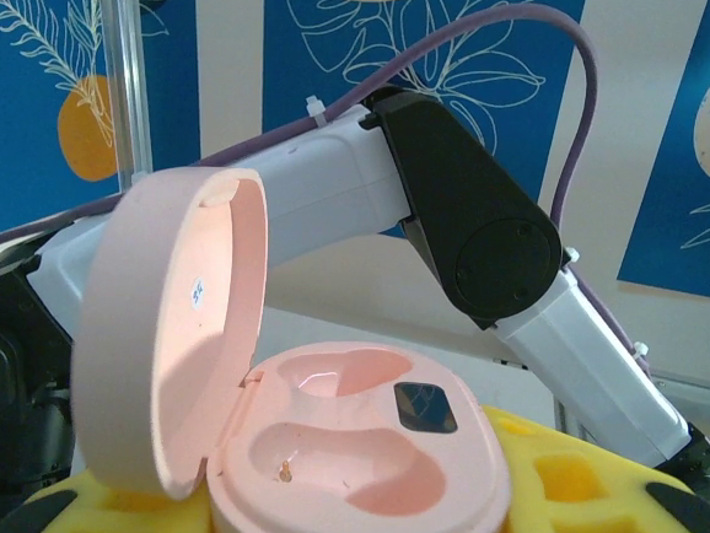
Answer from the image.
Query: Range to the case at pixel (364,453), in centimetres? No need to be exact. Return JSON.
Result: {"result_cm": 7}
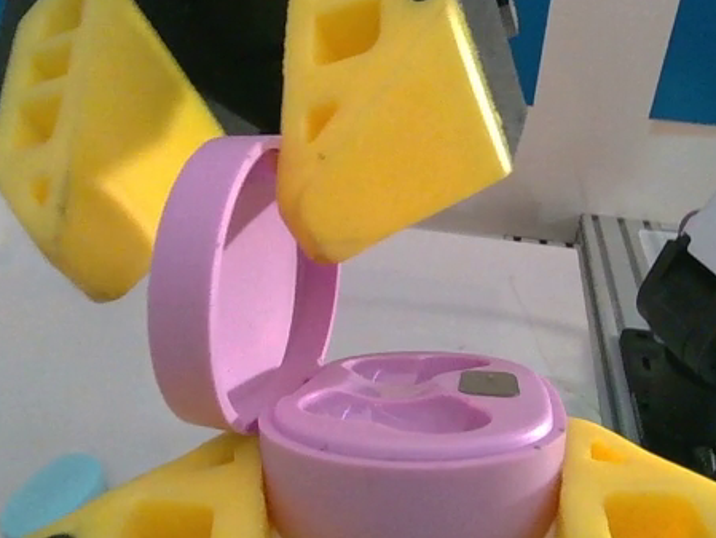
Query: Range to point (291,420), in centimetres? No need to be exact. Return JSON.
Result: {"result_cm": 7}
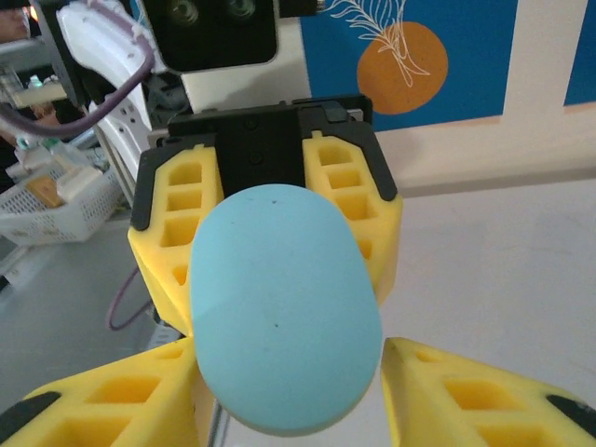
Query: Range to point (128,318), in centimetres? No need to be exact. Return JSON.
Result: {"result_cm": 60}
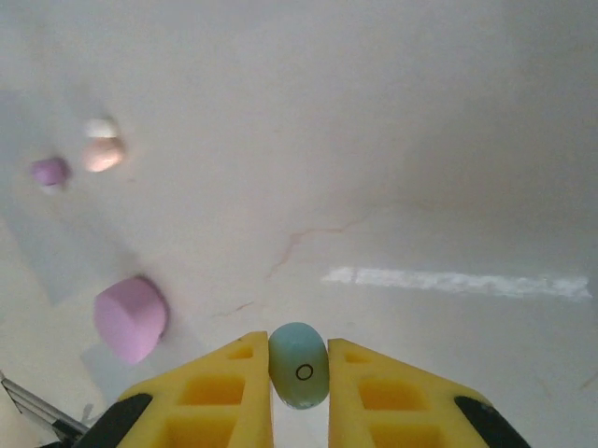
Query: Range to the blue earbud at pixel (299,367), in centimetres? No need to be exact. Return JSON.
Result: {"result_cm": 8}
